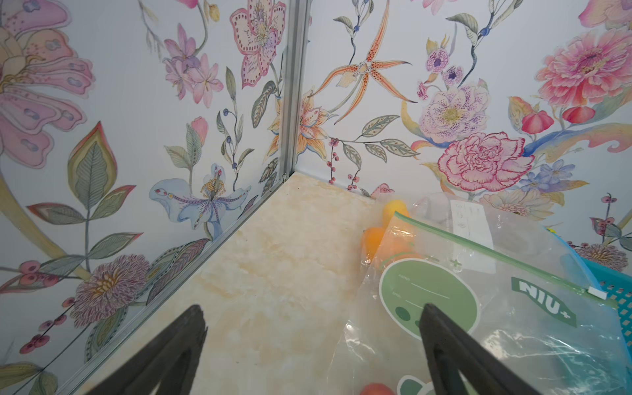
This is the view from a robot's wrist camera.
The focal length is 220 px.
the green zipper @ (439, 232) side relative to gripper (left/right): right
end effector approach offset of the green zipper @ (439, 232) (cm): 22.3
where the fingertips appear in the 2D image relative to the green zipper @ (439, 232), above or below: below
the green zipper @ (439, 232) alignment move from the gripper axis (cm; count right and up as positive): (20.0, -12.3)
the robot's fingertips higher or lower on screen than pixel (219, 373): higher
